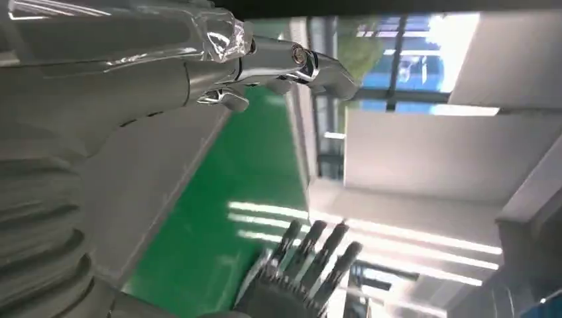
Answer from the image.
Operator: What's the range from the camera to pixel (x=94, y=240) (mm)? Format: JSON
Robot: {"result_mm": 237}
